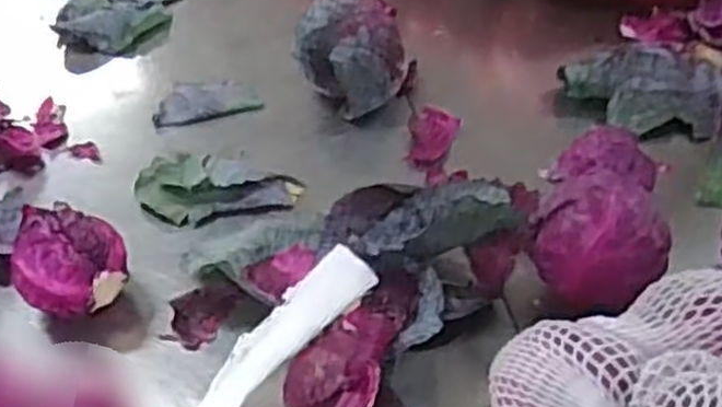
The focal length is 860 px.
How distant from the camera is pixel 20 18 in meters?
1.295

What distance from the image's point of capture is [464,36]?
131.4cm

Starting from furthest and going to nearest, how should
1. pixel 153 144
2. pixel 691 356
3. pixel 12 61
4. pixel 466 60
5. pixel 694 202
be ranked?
1. pixel 466 60
2. pixel 12 61
3. pixel 153 144
4. pixel 694 202
5. pixel 691 356

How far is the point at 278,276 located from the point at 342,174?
0.204m

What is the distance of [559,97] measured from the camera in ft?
3.555

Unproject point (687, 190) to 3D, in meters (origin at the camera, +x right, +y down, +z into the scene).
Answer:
(0.348, -0.012, 0.952)

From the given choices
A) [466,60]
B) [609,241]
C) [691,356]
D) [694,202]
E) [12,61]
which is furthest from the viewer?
[466,60]

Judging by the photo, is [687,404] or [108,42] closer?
[687,404]

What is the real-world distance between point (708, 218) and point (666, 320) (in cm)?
24.7

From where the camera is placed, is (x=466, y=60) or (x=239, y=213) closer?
(x=239, y=213)

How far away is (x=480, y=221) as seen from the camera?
79.1cm

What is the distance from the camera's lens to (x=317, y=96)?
110.4cm

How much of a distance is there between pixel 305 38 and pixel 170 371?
17.79 inches

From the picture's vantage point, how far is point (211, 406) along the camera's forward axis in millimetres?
734

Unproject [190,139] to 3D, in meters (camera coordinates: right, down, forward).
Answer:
(-0.210, -0.079, 1.048)

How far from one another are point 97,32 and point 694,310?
88.5 cm

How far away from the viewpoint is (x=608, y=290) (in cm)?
75.8

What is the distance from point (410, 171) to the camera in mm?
999

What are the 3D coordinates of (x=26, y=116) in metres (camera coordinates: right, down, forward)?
(-0.428, -0.112, 1.074)

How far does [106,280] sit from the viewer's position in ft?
2.594

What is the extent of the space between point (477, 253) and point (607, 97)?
0.290 meters

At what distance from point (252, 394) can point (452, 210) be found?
240mm

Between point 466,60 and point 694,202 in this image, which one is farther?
point 466,60
